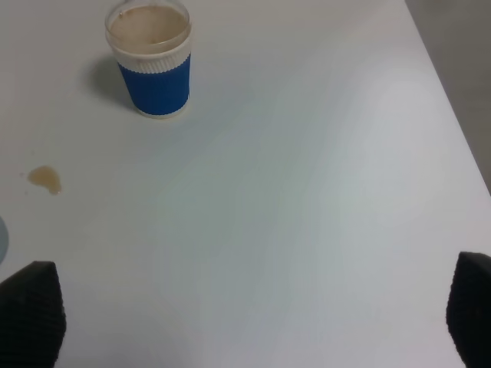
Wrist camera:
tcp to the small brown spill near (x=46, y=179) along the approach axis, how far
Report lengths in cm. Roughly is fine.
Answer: Something like 28 cm.
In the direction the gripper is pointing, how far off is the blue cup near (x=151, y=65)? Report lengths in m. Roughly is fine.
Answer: That'd be 0.31 m.
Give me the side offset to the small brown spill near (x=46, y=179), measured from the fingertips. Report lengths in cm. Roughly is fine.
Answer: 18 cm left, more or less.
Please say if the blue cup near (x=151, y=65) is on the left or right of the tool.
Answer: Left, judging by the image.
